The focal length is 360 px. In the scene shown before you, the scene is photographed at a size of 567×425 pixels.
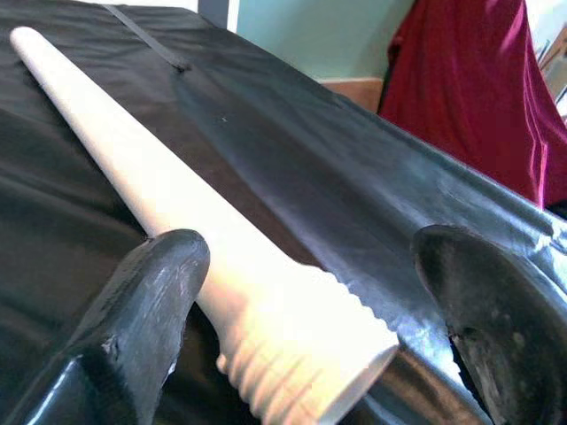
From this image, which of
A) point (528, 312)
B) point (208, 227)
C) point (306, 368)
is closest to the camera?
point (528, 312)

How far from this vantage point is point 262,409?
0.297 ft

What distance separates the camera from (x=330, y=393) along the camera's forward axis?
8.4cm

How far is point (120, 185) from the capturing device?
0.163m

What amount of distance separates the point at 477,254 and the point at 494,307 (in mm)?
11

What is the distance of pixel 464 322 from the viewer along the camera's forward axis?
7.9cm

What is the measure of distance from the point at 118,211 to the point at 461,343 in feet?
0.498

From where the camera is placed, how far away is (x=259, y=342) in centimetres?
9.7

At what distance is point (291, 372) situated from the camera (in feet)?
0.292

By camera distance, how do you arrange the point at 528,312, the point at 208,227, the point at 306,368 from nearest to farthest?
1. the point at 528,312
2. the point at 306,368
3. the point at 208,227

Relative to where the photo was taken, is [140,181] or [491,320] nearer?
[491,320]

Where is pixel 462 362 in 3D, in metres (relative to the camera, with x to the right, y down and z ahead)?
(0.042, 0.036, 0.083)

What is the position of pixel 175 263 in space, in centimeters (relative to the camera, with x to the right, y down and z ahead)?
(-2.4, 1.2, 8.0)

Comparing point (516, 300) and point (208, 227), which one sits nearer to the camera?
point (516, 300)

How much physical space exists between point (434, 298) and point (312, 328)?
0.033 metres

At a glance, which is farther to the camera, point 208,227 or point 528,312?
point 208,227

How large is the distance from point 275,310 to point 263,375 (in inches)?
0.69

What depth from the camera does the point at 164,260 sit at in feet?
0.251

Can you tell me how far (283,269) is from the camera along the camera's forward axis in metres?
0.115

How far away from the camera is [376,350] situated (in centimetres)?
9.4

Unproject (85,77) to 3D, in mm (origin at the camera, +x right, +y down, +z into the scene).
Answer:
(-127, -85, 230)

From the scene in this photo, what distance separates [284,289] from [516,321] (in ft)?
0.196
